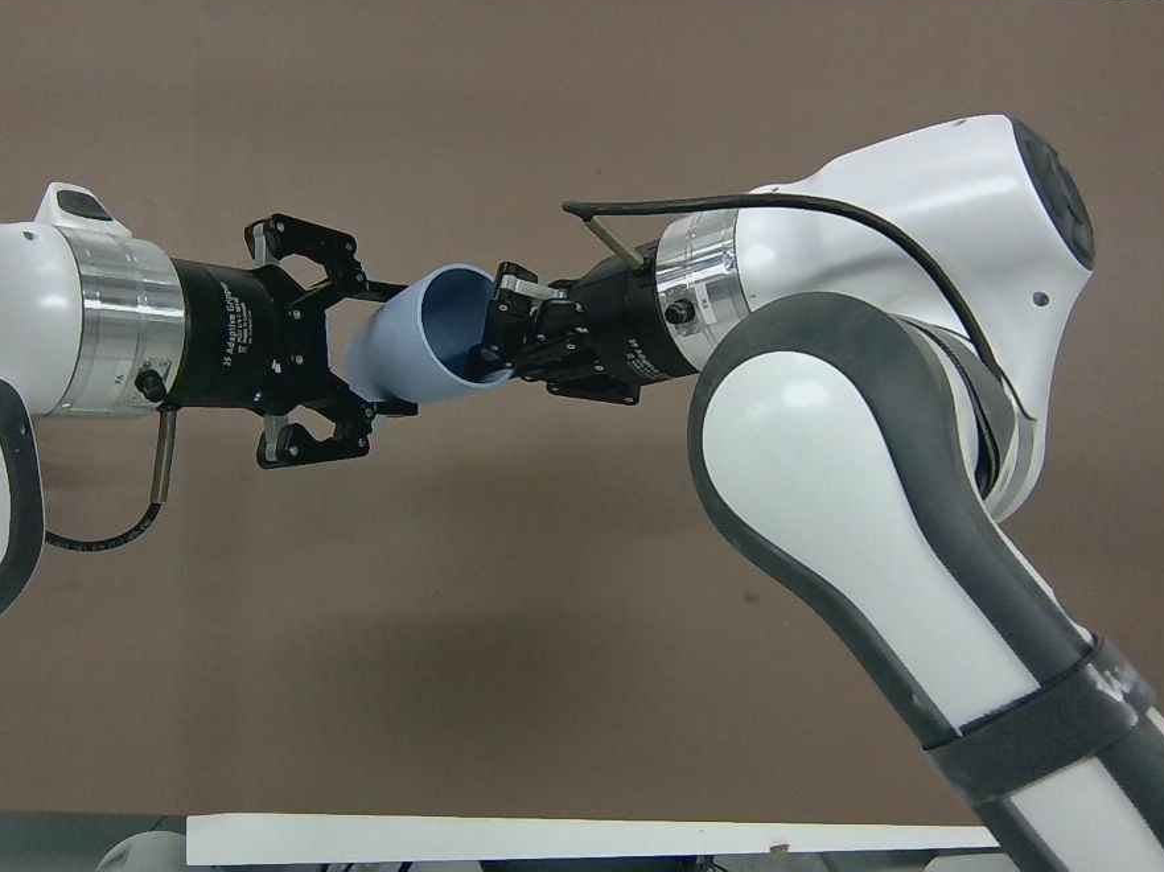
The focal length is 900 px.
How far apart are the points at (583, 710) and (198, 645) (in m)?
0.357
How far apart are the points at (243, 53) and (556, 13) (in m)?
0.308
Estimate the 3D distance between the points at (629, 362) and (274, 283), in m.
0.201
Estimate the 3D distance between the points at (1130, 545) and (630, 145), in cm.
60.4
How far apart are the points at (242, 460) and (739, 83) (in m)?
0.599
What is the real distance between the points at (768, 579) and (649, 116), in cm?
45.9
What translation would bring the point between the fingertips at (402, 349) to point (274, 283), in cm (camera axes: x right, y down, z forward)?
-5.3, -3.2, -8.6
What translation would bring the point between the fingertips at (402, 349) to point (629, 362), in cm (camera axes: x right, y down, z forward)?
14.3, 1.2, -10.1
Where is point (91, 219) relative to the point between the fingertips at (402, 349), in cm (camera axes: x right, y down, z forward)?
-11.8, -5.5, -14.9
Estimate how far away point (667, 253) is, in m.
0.445
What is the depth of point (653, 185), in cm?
87.3
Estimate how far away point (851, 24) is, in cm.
88.7
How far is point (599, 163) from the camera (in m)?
0.877
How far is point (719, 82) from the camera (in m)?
0.881
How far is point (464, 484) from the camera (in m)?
0.848
